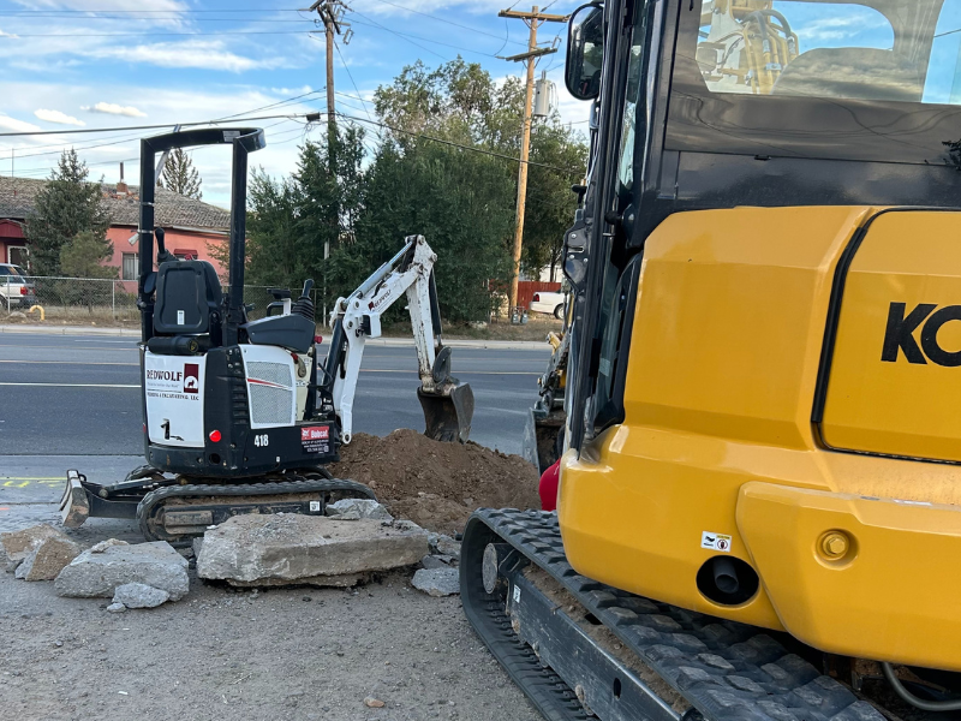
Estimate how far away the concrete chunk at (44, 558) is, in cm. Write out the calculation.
Edges: (68, 538), (26, 580)
Real size ≈ 34.8 cm
Size in the image = √((68 − 26)² + (580 − 538)²) = 59 px
Focal length ≈ 790 px
Distance from the camera = focal length × real size / size in the image = 790 × 34.8 / 59 = 466.0 cm
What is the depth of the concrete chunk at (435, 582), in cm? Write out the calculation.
Edges: (411, 583), (459, 581)
Real size ≈ 28.4 cm
Size in the image = √((459 − 411)² + (583 − 581)²) = 48 px
Distance from the camera = focal length × real size / size in the image = 790 × 28.4 / 48 = 467.4 cm
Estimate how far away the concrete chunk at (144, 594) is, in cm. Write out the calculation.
Edges: (114, 590), (167, 600)
Real size ≈ 29.1 cm
Size in the image = √((167 − 114)² + (600 − 590)²) = 54 px
Distance from the camera = focal length × real size / size in the image = 790 × 29.1 / 54 = 425.7 cm
